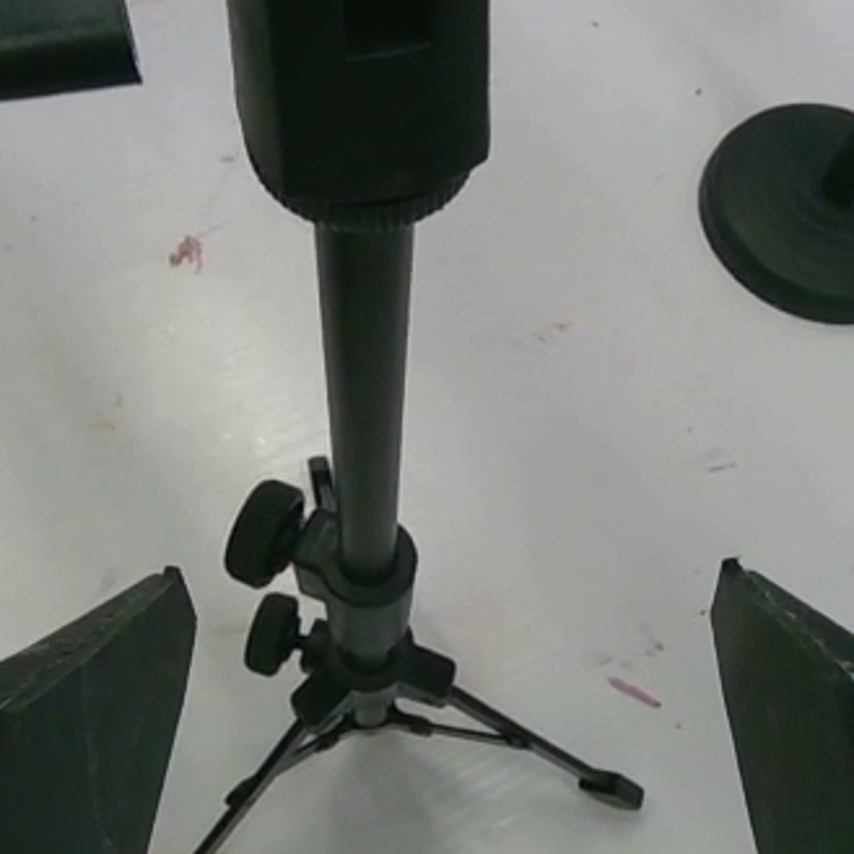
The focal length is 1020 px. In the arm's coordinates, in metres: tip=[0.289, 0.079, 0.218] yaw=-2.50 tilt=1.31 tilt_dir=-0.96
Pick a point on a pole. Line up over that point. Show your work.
Pole: at (362, 356)
Going straight down, the gripper lands at: (398, 790)
Offset right in the picture ≈ -0.015 m
Offset up in the picture ≈ 0.022 m
Picture right, in the arm's axes = (cos(yaw), sin(yaw)) = (cos(-2.50), sin(-2.50)) = (-0.801, -0.598)
Picture up, in the arm's axes = (-sin(yaw), cos(yaw)) = (0.598, -0.801)
Move = offset right × picture right + offset up × picture up = -0.015 × (-0.801, -0.598) + 0.022 × (0.598, -0.801) = (0.025, -0.009) m
Target = tip + move = (0.289, 0.079) + (0.025, -0.009) = (0.314, 0.070) m
Distance to move = √(0.025² + (-0.009)²) = 0.027 m
Lined up before the move (within 0.02 m)? 0.027 ≥ 0.02, so no
